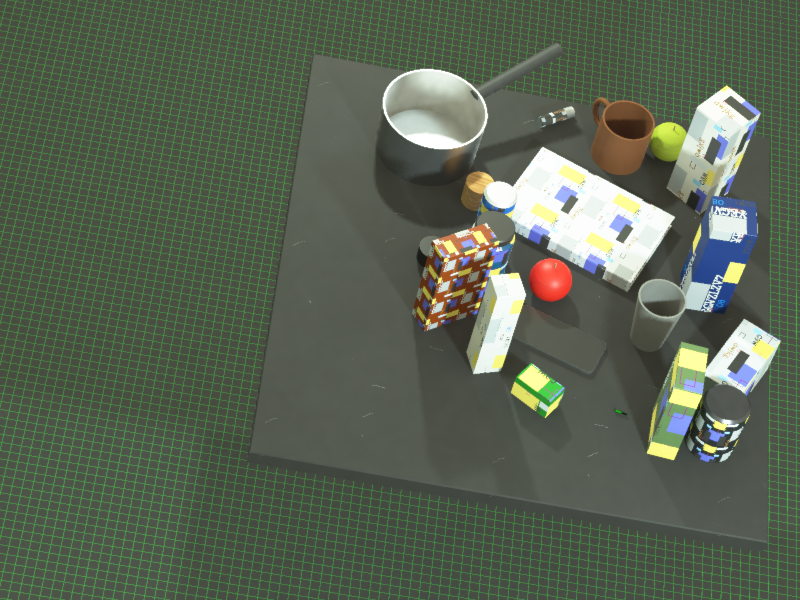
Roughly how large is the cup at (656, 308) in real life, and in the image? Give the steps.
Actual span ≈ 11.3 cm
Endpoints: (638, 347), (670, 282)
Span in the image = √((670 − 638)² + (347 − 282)²) = 72 px
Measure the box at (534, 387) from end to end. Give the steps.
Actual span ≈ 7.6 cm
Endpoints: (518, 375), (557, 405)
Span in the image = √((557 − 518)² + (405 − 375)²) = 49 px
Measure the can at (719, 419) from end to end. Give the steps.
Actual span ≈ 12.3 cm
Endpoints: (702, 459), (734, 387)
Span in the image = √((734 − 702)² + (459 − 387)²) = 79 px
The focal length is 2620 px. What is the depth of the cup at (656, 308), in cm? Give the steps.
Depth = focal length × actual span / span in the image = 2620 × 11.3 / 72 = 411.2 cm
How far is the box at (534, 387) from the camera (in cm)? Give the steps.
Depth = focal length × actual span / span in the image = 2620 × 7.6 / 49 = 406.4 cm
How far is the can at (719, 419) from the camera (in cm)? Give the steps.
Depth = focal length × actual span / span in the image = 2620 × 12.3 / 79 = 407.9 cm
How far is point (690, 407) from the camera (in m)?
3.854
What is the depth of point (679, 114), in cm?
541.8
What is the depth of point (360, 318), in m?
4.027
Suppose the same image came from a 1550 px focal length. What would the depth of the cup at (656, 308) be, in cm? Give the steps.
Depth = focal length × actual span / span in the image = 1550 × 11.3 / 72 = 243.3 cm
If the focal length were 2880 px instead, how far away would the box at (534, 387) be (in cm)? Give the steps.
Depth = focal length × actual span / span in the image = 2880 × 7.6 / 49 = 446.7 cm
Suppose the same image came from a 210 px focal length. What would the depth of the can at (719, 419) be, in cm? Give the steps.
Depth = focal length × actual span / span in the image = 210 × 12.3 / 79 = 32.7 cm
